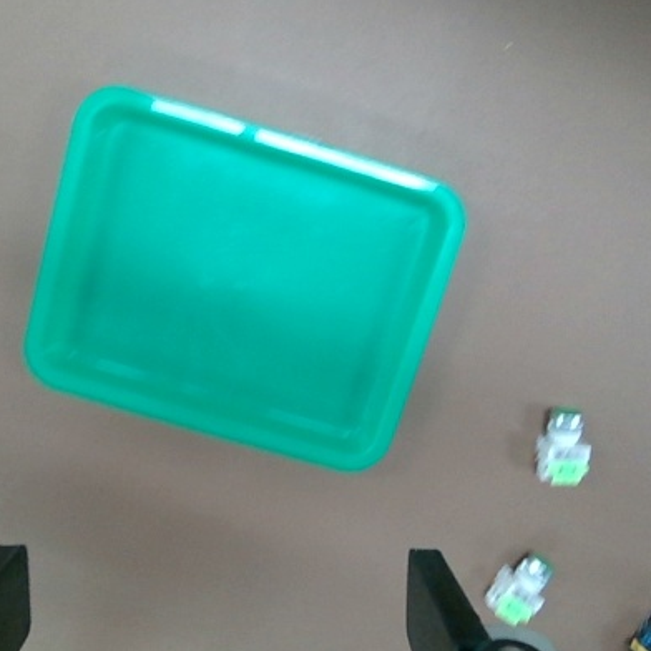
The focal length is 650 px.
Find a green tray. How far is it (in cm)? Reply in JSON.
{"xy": [243, 279], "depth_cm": 57.7}
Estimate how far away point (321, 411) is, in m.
0.60
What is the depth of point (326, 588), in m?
0.64
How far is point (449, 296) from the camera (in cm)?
57.4
